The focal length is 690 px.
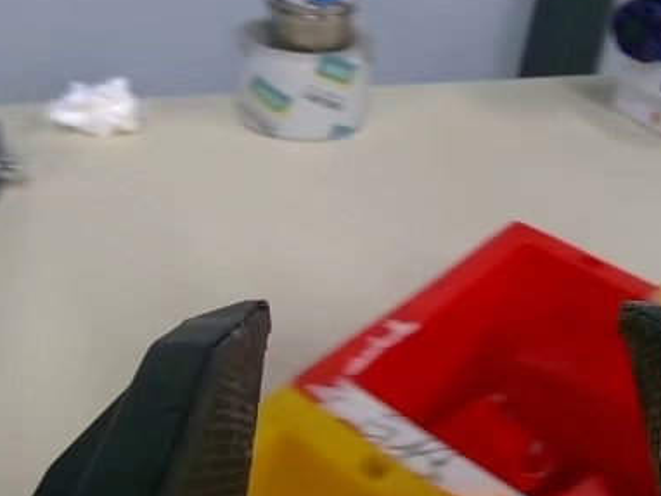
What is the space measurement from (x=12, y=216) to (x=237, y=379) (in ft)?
1.05

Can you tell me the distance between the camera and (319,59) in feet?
1.45

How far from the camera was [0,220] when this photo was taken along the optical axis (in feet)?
1.18

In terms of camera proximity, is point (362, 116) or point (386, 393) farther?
point (362, 116)

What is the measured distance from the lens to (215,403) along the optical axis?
0.07m

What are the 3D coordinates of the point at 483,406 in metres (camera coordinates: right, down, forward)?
(0.053, 0.055, 0.233)

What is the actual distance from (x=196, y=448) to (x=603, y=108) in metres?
0.56

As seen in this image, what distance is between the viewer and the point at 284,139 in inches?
18.18

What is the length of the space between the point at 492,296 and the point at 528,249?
0.072 feet

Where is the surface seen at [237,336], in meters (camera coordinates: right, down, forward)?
(-0.011, 0.011, 0.086)

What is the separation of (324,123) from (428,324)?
10.79 inches

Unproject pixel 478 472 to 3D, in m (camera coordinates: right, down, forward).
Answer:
(0.034, 0.053, 0.156)

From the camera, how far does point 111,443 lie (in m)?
0.07

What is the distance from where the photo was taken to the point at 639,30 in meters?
0.48

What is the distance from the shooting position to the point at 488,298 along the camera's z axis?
231 mm

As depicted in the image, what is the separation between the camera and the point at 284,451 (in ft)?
0.56

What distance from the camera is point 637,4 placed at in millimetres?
483

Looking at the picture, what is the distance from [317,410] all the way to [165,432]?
11.0 cm
